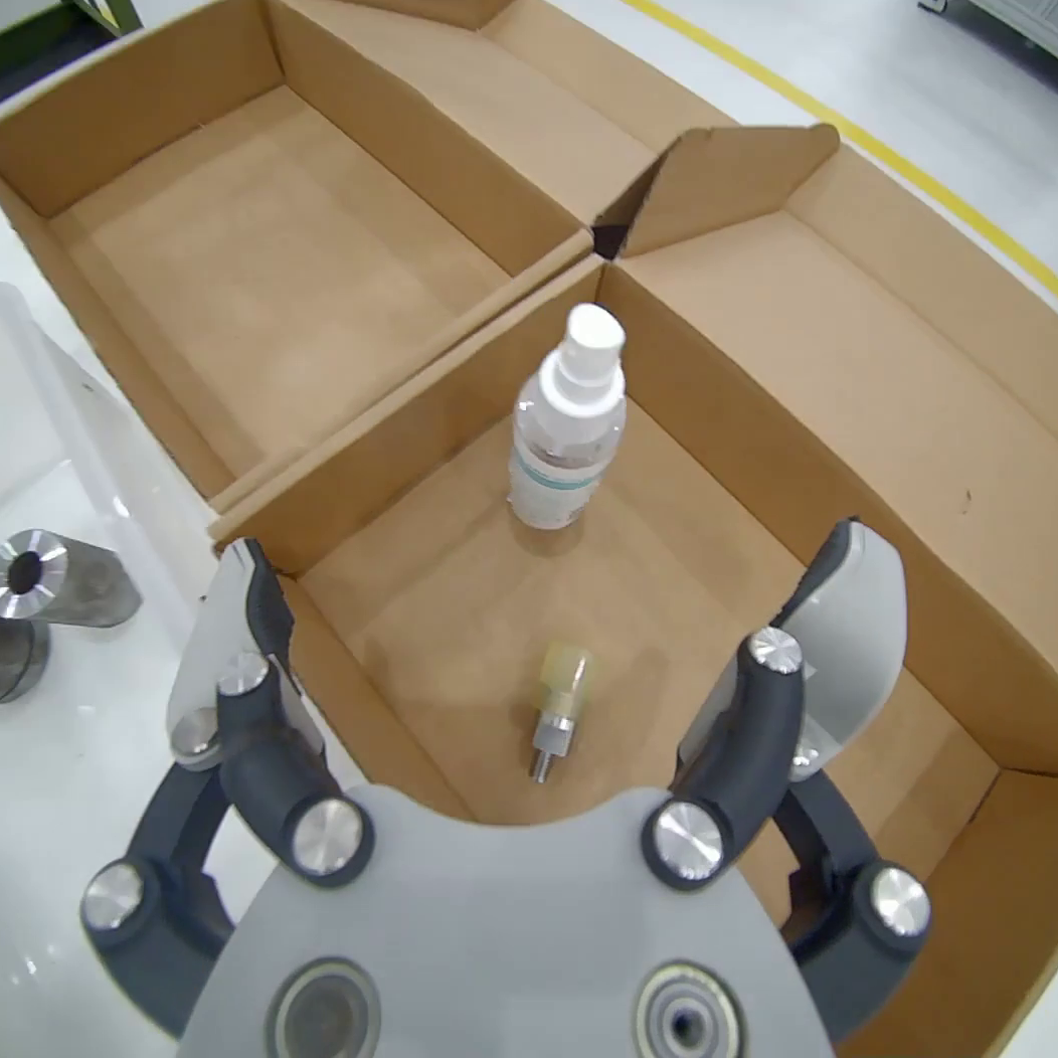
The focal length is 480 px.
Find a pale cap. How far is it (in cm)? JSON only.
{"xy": [561, 704], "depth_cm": 21.4}
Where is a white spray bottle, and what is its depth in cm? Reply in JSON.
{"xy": [569, 432], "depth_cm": 15.6}
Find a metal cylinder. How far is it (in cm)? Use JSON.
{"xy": [34, 577], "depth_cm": 19.5}
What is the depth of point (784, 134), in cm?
26.3
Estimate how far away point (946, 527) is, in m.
0.197
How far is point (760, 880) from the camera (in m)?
0.206
